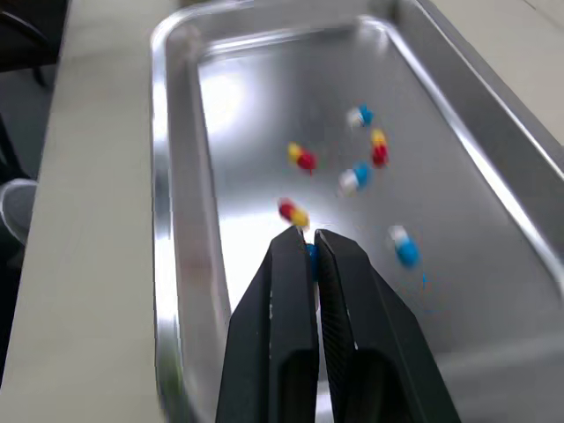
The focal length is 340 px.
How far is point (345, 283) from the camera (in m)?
0.070
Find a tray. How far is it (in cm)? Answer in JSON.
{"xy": [253, 77], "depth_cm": 25.4}
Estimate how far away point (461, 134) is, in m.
0.213
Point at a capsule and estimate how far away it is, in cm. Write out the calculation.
Position in the image: (293, 213)
Edge pixels: (279, 203), (308, 225)
Size in the image = sqrt((308 - 279)^2 + (225 - 203)^2) = 36 px
Real size ≈ 2.1 cm
Distance from the camera = focal length * real size / size in the image = 340 * 2.1 / 36 = 19.8 cm
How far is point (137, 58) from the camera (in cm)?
27.5
